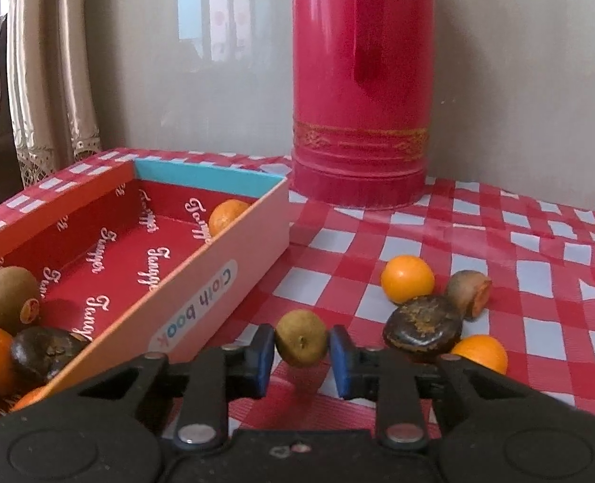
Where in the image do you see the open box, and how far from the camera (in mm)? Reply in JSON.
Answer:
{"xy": [212, 292], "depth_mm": 184}

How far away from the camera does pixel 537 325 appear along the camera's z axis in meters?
0.191

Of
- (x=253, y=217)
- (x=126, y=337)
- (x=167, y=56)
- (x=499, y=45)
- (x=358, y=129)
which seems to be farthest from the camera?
(x=167, y=56)

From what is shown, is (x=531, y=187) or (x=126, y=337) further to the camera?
(x=531, y=187)

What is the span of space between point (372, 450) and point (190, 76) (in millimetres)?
590

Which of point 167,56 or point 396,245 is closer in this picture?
point 396,245

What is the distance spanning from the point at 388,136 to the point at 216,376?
0.922ft

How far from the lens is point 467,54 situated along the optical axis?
352 millimetres

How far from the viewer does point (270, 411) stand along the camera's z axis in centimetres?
15.4

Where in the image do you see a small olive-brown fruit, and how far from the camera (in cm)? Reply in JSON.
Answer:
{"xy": [301, 338], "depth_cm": 12.6}

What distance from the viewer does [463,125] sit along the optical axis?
0.396 meters

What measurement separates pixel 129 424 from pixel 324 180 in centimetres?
30.3

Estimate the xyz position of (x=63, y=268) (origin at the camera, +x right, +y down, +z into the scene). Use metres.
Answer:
(-0.198, 0.022, 0.250)

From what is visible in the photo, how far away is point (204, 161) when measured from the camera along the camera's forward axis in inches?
18.81

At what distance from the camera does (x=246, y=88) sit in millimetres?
492

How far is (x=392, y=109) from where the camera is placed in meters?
0.294

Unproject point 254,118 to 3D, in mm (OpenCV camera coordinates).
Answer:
(-65, -186, 510)

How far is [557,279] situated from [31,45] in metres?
0.841

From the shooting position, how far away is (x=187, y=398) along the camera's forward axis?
68 millimetres
